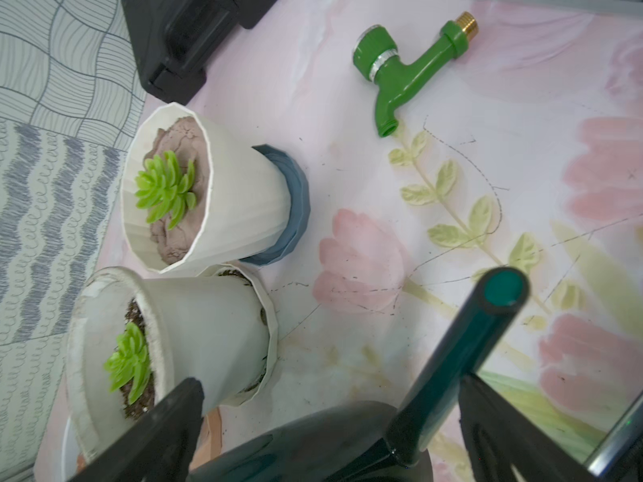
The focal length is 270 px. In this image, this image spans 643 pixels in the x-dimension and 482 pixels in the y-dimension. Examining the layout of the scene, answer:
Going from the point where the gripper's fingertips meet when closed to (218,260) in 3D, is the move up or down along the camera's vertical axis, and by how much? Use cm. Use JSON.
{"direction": "up", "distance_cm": 3.2}

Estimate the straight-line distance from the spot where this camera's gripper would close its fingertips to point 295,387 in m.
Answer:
0.244

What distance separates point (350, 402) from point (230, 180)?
23.2 centimetres

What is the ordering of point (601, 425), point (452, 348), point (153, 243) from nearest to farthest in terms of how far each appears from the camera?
point (452, 348) < point (601, 425) < point (153, 243)

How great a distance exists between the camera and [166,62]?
0.359 meters

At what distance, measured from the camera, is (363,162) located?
0.279 meters

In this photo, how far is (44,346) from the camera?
0.606 metres

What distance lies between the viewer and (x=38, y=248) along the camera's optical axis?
512mm

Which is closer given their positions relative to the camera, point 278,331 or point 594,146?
point 594,146

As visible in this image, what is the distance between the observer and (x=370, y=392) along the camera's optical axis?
0.879ft

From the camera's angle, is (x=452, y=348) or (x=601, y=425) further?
(x=601, y=425)

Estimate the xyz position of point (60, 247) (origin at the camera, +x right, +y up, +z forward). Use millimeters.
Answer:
(-511, -11, 537)

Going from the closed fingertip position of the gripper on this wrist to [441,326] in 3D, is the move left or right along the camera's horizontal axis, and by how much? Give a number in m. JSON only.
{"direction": "right", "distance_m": 0.103}

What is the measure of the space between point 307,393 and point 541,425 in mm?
209

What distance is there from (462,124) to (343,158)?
116 mm

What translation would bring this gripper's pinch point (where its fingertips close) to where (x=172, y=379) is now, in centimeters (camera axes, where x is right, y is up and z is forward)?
(-11.3, -4.7, 10.7)

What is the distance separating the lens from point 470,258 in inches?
8.96

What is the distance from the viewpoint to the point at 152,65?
0.368 m

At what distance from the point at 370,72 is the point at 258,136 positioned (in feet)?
0.546

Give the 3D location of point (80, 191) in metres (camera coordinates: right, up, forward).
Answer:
(-0.458, 0.088, 0.519)

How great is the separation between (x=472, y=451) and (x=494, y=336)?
0.119 ft

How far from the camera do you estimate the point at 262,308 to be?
331 millimetres

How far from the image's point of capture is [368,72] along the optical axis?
0.831 feet

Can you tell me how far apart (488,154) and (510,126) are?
0.025 m

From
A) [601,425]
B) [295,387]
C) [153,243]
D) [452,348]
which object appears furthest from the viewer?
[295,387]

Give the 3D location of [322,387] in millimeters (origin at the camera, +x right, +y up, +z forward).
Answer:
(2, -147, 295)

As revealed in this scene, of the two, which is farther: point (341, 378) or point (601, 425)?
point (341, 378)
